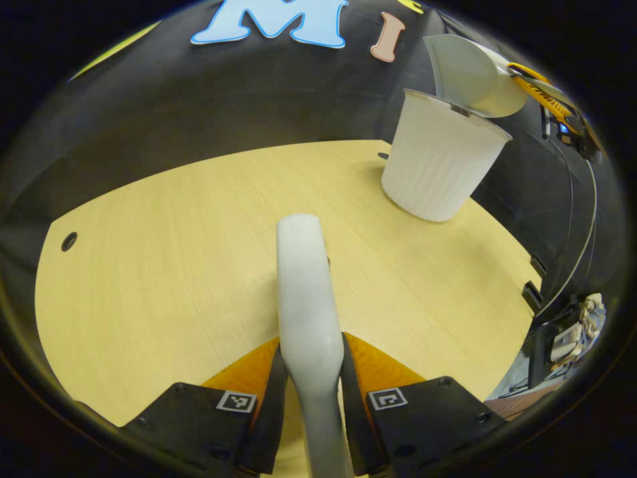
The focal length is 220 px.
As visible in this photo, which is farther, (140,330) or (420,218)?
(420,218)

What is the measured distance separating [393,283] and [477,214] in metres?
0.440

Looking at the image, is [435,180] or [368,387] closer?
[368,387]

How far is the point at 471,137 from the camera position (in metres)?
0.215

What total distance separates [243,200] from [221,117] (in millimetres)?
220

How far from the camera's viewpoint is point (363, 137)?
0.590 metres

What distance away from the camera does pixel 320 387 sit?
91mm

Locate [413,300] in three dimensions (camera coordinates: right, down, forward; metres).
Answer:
(0.121, 0.088, 0.241)

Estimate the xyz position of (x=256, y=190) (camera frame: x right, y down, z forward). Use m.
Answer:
(-0.103, -0.092, 0.337)

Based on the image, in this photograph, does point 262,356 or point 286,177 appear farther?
point 286,177

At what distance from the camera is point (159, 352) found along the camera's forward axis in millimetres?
144

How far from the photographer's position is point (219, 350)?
167 mm

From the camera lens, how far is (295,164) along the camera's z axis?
16.34 inches

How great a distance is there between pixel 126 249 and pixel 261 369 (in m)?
0.281

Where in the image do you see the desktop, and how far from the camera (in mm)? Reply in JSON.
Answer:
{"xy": [164, 265], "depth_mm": 214}

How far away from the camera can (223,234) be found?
26.6 cm

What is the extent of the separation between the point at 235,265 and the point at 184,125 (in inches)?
13.07

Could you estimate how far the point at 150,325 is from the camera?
16.1 cm

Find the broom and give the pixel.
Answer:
(304, 285)
